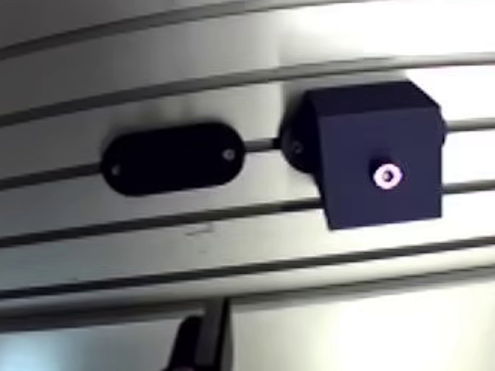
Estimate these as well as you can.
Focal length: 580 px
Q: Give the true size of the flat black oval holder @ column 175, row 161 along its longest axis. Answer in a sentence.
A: Based on the photo, the length of the flat black oval holder @ column 175, row 161 is estimated at 10.7 cm.
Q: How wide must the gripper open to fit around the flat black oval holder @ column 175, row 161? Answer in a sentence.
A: To fit around the flat black oval holder @ column 175, row 161, the fingers should spread 4.7 cm.
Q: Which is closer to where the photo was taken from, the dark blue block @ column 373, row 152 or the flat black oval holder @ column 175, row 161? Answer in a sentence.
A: Between the dark blue block @ column 373, row 152 and the flat black oval holder @ column 175, row 161, the lens is nearest to the dark blue block.
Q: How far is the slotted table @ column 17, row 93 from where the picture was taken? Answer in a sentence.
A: Seen from the camera, the slotted table @ column 17, row 93 lies at a depth of 37.9 cm.
